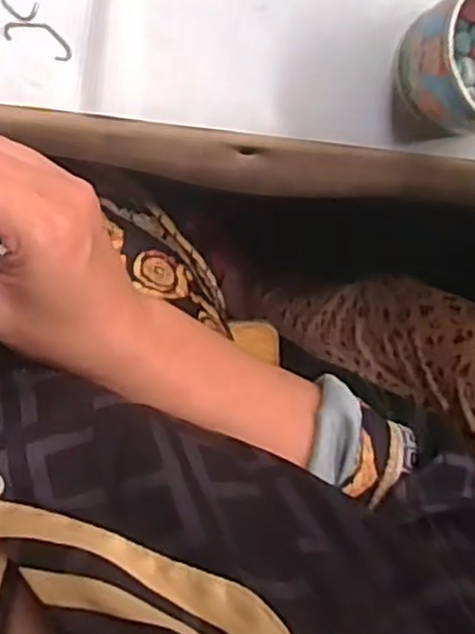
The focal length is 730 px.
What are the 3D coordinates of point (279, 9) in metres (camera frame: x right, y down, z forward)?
(0.026, -0.183, 0.415)

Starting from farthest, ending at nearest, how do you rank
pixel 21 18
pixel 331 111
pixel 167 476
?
pixel 331 111, pixel 21 18, pixel 167 476

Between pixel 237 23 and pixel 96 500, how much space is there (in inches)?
11.16

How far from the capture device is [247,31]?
0.414m

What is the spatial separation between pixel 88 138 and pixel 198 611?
26.3cm

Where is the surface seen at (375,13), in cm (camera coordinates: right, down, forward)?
(8.4, -18.2, 42.4)

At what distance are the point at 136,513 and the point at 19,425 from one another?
0.056 metres

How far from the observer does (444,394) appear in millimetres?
787

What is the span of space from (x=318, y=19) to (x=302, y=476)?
26.7 cm

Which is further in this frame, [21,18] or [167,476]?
[21,18]

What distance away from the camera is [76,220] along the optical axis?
275 mm

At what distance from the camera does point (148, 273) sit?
0.489 metres

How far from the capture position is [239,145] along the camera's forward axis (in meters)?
0.428

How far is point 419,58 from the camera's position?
0.398 metres

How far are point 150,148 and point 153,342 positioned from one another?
13.9 cm

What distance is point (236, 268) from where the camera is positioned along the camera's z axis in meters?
1.182

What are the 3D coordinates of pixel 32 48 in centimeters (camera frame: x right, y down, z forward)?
(-11.5, -15.0, 38.3)

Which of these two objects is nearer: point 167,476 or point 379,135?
point 167,476

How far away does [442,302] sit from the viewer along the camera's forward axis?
2.629 ft

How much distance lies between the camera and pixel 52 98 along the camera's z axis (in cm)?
38.9

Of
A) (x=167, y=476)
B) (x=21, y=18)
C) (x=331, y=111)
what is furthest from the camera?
(x=331, y=111)

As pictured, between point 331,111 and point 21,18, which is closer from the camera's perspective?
point 21,18

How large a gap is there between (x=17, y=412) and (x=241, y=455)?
0.093 metres
